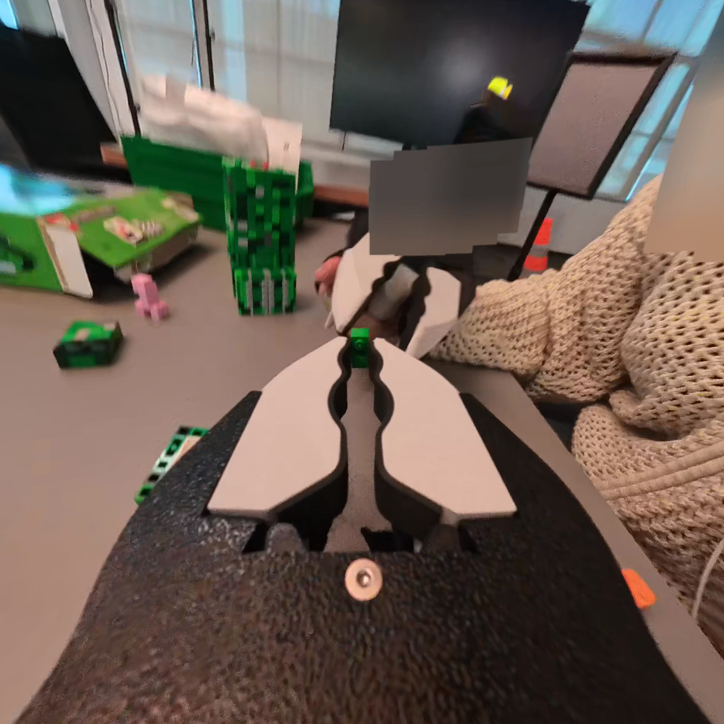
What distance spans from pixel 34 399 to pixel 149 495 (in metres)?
0.238

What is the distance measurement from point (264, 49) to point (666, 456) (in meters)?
4.529

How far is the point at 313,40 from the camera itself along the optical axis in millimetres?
3145

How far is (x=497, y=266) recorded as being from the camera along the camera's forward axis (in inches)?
128.68

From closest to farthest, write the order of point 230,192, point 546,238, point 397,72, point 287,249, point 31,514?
1. point 31,514
2. point 230,192
3. point 287,249
4. point 546,238
5. point 397,72

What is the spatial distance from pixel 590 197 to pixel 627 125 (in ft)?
0.537

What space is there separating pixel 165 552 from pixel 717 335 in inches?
12.18

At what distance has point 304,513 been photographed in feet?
0.220

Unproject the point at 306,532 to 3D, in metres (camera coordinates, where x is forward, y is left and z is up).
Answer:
(0.072, 0.013, -0.040)

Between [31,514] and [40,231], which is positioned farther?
[40,231]

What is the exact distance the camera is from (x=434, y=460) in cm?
7.4

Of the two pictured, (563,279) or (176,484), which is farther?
(563,279)

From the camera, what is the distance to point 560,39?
2182 mm

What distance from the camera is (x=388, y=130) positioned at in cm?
241.5

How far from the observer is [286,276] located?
0.350 m

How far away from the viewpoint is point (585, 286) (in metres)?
0.327

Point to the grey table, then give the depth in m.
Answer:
(111, 394), 0.230 m

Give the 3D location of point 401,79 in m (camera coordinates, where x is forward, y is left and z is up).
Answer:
(2.245, -0.283, 2.027)

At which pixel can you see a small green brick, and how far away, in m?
[359, 351], 0.138 m
